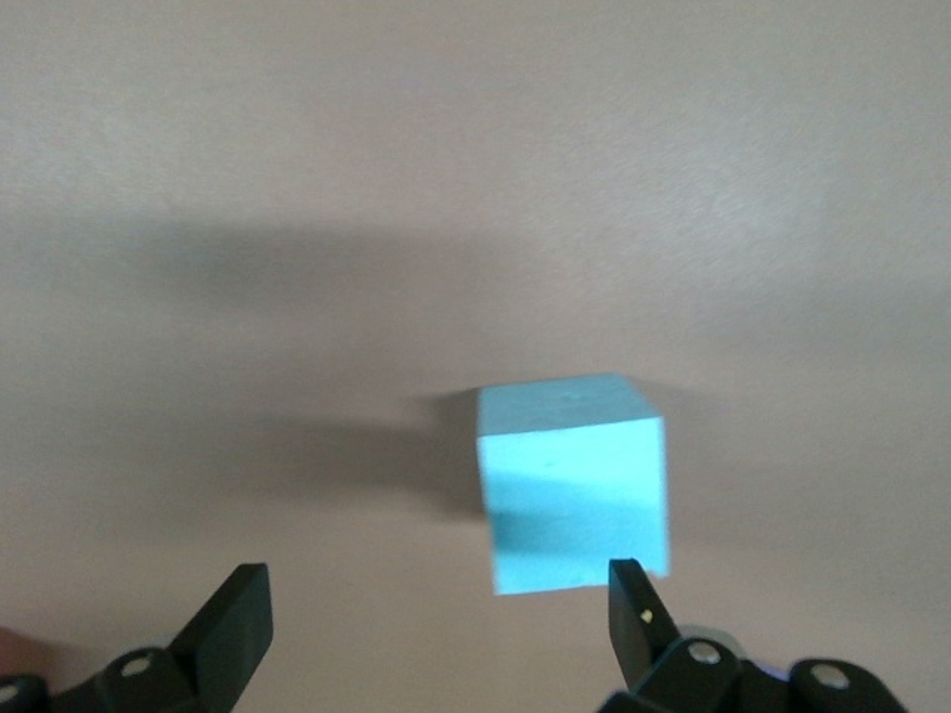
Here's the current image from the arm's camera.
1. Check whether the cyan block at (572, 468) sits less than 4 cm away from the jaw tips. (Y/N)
N.
